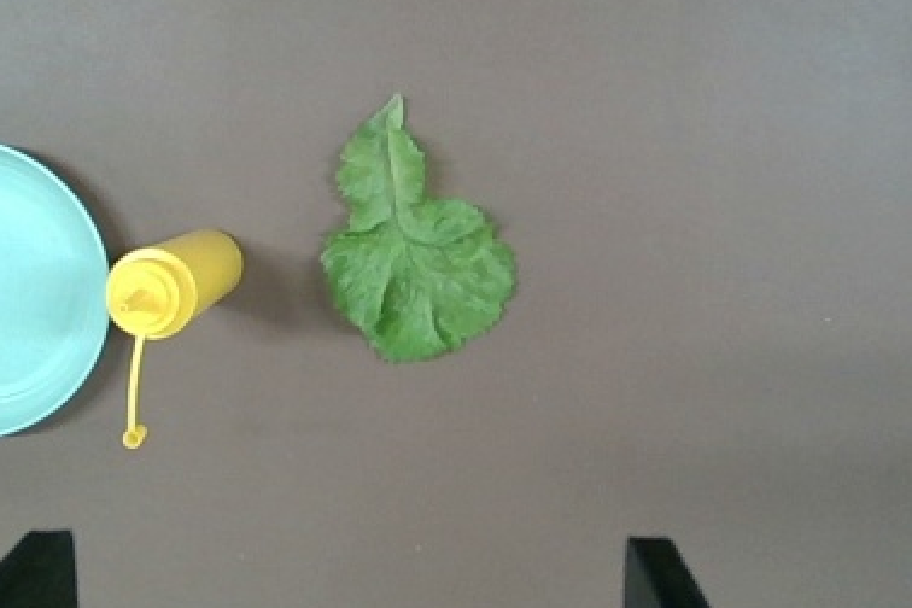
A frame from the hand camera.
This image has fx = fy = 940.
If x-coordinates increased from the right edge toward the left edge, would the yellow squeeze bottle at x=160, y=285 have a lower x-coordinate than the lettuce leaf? no
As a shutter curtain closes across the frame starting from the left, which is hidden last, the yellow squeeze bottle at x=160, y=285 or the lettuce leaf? the lettuce leaf
